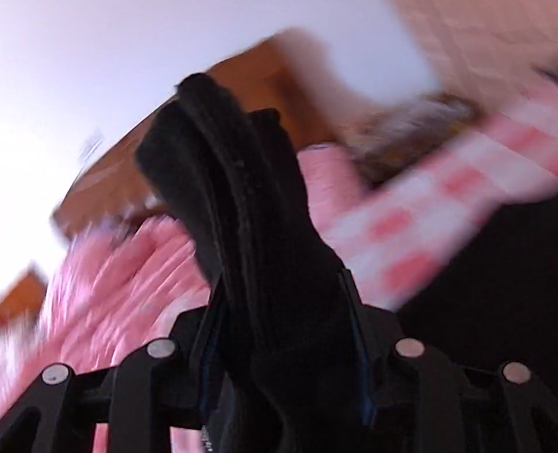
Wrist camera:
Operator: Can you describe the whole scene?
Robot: A gripper at the bottom of the view has dark folded material between its jaws. Behind it, the tilted and blurry background shows pink bedding, a pink and white checked cloth and a brown wooden panel. A pale wall fills much of the top.
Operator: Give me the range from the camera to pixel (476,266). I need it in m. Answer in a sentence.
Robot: That's 0.27 m.
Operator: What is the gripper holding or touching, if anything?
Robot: The gripper is holding a folded piece of black fabric between its jaws.
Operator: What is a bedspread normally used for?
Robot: It is normally used to cover a bed.
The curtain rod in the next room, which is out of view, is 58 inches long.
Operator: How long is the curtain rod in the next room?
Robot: 58 inches
